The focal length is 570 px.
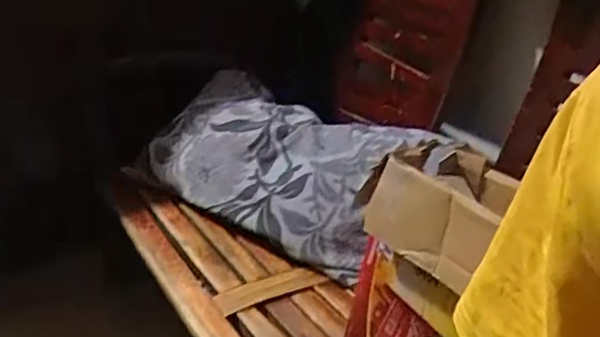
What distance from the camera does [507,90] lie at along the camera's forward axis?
1.031 m

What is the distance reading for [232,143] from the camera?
3.396ft

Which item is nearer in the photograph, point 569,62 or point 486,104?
point 569,62

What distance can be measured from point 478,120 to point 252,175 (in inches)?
16.71

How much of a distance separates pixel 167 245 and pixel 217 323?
210mm

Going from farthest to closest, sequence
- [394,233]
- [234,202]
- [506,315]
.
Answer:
[234,202], [394,233], [506,315]

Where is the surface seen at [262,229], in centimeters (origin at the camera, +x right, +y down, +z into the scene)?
(-6.1, 10.0, 92.8)

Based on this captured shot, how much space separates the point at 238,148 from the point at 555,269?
0.811m

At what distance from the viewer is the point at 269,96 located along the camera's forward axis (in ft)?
3.921

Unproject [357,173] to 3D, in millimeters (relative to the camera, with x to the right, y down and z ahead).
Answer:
(95, 8, 948)

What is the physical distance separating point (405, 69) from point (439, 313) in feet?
2.034

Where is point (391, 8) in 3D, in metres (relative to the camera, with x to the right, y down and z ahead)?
(0.188, -0.327, 1.165)

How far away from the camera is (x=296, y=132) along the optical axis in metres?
1.085

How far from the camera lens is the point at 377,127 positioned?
3.554 feet

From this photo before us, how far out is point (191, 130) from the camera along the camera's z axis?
1.095 metres

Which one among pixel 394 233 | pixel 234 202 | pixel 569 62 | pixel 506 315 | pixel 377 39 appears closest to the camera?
pixel 506 315

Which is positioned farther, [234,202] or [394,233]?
[234,202]

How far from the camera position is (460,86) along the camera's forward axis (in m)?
1.017

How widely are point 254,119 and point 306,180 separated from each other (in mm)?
216

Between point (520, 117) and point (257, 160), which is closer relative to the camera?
point (520, 117)

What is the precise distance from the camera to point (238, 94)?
3.887ft

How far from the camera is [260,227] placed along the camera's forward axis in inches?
36.56
